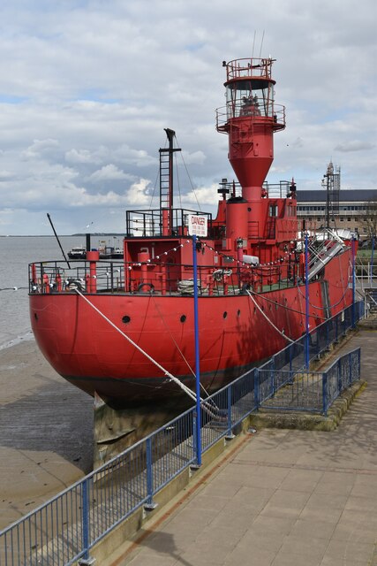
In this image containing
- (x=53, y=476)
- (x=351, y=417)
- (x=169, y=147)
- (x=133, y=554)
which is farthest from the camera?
(x=169, y=147)

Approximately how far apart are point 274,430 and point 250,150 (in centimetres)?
1547

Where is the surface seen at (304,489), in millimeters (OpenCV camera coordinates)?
(1967, 3506, 10711)

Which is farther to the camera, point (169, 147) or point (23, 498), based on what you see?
point (169, 147)

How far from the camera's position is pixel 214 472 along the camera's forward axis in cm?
1158

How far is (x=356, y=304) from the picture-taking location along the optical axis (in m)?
29.9

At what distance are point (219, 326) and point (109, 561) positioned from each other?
9975mm

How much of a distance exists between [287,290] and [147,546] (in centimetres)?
1563

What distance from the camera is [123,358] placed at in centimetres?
1616

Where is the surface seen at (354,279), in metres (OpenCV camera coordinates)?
(8.28, -0.15, 31.42)

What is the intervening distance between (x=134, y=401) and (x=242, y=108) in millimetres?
15100

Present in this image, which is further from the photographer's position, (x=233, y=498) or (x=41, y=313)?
(x=41, y=313)

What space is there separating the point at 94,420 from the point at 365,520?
8.83m

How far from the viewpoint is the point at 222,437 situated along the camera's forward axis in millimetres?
12891

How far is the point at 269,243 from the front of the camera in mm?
25547

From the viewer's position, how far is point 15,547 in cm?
1278

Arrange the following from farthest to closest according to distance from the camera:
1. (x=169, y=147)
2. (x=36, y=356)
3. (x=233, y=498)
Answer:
(x=36, y=356) → (x=169, y=147) → (x=233, y=498)

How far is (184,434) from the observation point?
12.4 m

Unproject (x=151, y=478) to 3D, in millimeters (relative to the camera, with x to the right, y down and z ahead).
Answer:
(-593, 3127, 10070)

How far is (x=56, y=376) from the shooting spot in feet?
108

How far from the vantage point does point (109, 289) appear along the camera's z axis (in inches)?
814

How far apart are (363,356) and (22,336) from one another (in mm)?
33547

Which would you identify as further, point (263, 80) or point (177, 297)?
point (263, 80)
